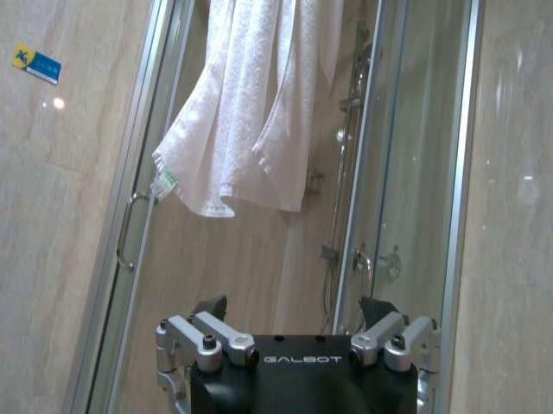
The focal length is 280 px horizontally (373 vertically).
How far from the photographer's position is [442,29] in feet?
3.315

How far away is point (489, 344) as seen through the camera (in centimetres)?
75.9

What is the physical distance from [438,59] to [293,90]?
78.7 centimetres

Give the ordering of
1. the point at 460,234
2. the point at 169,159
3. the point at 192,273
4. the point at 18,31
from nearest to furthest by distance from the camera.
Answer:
the point at 169,159 < the point at 460,234 < the point at 18,31 < the point at 192,273

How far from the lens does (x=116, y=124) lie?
3.539 feet

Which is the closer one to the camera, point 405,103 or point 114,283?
point 114,283

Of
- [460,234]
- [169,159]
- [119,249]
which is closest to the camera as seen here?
[169,159]

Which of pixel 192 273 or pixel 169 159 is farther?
pixel 192 273

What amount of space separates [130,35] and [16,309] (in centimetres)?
83.4

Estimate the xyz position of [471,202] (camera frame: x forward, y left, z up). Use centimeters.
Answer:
(87.8, -60.2, 2.2)

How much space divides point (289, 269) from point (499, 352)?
915 millimetres

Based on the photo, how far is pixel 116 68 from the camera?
107.9 cm

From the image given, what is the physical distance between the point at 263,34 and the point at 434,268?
2.448ft

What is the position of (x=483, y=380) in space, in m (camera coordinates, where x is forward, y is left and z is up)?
(0.754, -0.550, -0.342)

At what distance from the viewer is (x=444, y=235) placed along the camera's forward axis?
2.880ft

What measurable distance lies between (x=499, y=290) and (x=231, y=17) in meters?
0.876

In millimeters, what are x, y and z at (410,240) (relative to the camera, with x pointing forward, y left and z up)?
(980, -459, -75)

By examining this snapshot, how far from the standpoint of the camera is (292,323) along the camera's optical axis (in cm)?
139.0

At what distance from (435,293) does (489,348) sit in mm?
164

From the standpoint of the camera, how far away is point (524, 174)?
79.0 centimetres

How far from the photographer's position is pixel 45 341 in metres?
0.970

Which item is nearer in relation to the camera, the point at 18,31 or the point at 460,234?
the point at 460,234

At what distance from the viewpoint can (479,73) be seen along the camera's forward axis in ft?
3.053
